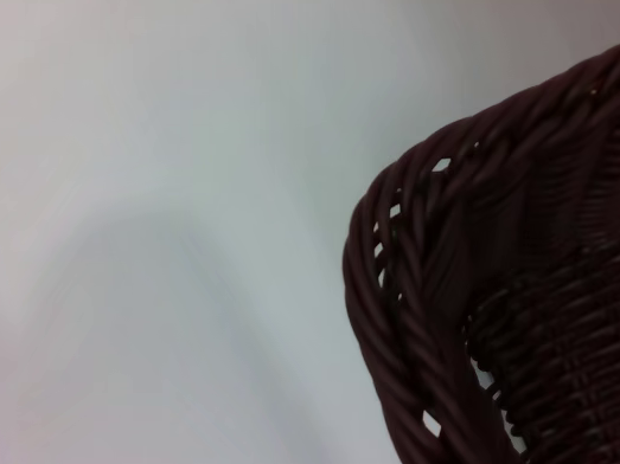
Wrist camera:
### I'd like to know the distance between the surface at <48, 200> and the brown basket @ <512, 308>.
194 mm

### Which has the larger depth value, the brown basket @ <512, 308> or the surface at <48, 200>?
the surface at <48, 200>

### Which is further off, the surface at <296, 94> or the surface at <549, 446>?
the surface at <296, 94>

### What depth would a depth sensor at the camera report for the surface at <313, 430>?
278 mm

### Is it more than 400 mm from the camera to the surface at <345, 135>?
nope

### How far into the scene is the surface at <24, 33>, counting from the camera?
314 mm

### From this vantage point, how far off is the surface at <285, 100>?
284 mm

